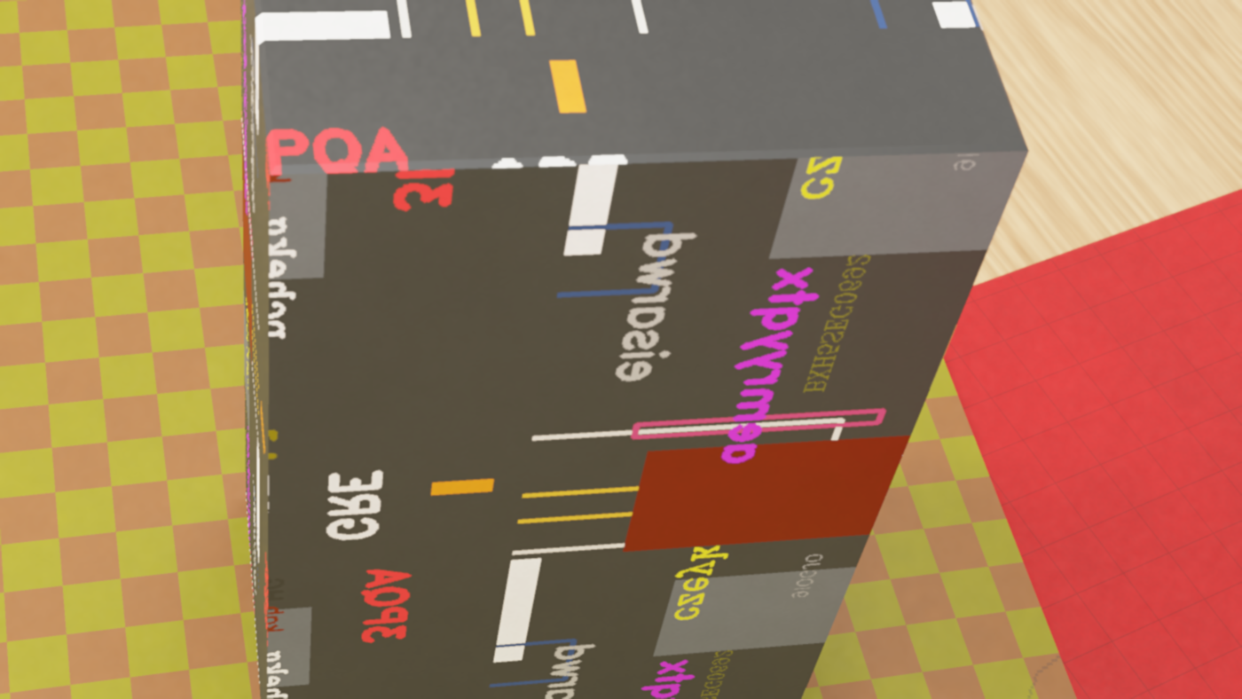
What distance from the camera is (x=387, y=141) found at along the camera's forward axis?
257mm

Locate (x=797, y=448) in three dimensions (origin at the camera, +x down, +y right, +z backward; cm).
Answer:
(1.5, 2.7, -32.0)

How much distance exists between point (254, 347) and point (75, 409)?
110mm

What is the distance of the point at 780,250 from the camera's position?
0.280 meters

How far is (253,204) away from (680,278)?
6.8cm

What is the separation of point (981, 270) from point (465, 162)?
1207mm

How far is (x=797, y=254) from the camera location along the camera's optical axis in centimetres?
28.2

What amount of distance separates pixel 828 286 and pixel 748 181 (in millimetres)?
27

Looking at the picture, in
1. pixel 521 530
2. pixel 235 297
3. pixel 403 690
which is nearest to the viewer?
pixel 521 530

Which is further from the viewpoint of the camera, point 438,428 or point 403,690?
point 403,690

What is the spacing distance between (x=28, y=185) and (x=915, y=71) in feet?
0.822

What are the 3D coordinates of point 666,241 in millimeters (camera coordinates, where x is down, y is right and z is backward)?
(-14, 6, -275)

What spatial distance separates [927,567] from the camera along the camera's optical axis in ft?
1.418

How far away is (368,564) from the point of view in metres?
0.326

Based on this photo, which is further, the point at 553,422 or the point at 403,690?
the point at 403,690

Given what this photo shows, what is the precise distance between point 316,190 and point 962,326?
0.247 metres

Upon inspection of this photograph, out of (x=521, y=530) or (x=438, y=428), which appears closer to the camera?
(x=438, y=428)

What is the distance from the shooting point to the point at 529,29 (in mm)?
273

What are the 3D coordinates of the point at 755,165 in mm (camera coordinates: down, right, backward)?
(-23, 17, -266)

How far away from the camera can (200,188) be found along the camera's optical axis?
46.9 cm

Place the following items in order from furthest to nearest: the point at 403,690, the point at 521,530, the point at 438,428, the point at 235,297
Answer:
1. the point at 235,297
2. the point at 403,690
3. the point at 521,530
4. the point at 438,428

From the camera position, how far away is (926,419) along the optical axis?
1.496 ft

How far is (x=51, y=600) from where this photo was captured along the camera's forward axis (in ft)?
1.314
